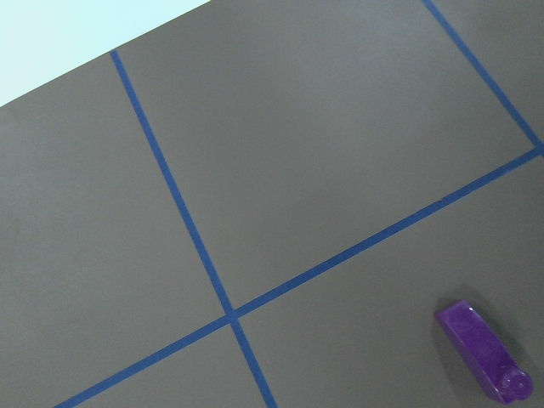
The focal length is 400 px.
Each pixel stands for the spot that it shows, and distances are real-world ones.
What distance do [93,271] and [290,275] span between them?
0.220 meters

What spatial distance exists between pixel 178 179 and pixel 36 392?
270 mm

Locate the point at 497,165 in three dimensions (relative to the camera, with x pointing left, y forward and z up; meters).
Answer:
(-0.256, 0.448, 0.047)

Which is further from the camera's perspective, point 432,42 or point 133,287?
point 432,42

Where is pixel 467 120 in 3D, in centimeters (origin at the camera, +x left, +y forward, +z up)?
(-22.9, 46.4, 10.1)

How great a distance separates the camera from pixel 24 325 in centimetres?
43.1

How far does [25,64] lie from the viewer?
1.704 feet

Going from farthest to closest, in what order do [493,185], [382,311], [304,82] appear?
[304,82], [493,185], [382,311]

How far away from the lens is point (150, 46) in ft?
1.699

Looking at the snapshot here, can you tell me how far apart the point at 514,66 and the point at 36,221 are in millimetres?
601

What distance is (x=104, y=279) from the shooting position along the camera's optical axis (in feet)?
1.444

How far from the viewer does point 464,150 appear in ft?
1.493

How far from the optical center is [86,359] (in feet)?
1.373

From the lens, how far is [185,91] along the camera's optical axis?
0.496 metres

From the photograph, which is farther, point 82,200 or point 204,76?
point 204,76

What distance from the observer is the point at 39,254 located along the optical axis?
452 millimetres

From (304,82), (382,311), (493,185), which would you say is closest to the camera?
(382,311)

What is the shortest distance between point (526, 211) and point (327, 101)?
25.5cm

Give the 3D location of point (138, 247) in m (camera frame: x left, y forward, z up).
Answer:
(0.151, 0.447, -0.047)

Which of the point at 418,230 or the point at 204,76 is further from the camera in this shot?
the point at 204,76

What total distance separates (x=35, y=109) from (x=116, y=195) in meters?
0.166

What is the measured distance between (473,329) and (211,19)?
47.9 cm

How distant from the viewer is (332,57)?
49.7 centimetres
